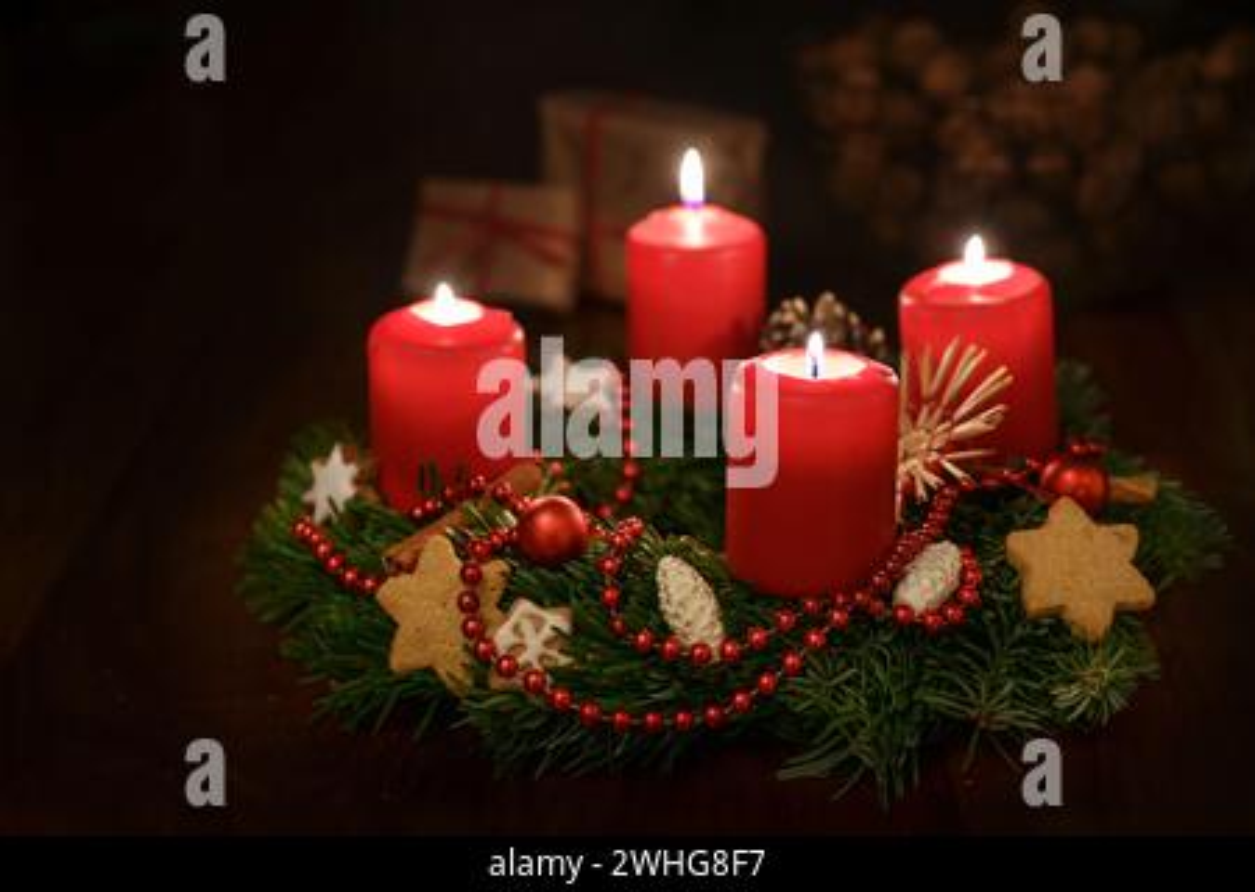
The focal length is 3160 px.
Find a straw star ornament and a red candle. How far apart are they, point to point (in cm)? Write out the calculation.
Straw star ornament: pixel (946, 416), depth ≈ 138.5 cm
Red candle: pixel (815, 472), depth ≈ 126.8 cm
Difference in the image plane ≈ 6.9 cm
Depth difference = 138.5 - 126.8 = 11.7 cm
Distance = √(difference in the image plane² + depth difference²) = √(6.9² + 11.7²) = 13.6 cm
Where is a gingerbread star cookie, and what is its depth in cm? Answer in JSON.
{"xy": [439, 614], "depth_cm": 127.0}
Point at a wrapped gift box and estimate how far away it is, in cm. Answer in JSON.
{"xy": [642, 165], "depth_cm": 173.4}
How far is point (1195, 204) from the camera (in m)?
1.699
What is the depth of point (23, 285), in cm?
178.7
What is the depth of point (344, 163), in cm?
202.0
